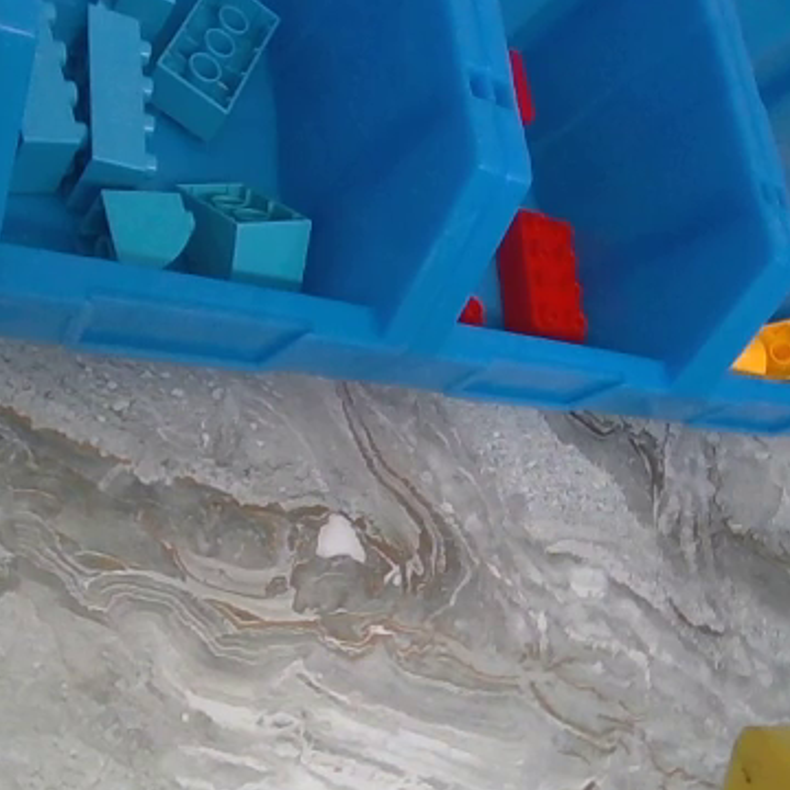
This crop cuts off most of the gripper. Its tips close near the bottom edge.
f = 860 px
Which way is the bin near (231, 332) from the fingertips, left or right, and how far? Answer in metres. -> Left: 0.021 m.
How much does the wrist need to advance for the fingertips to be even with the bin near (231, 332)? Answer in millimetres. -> About 195 mm.
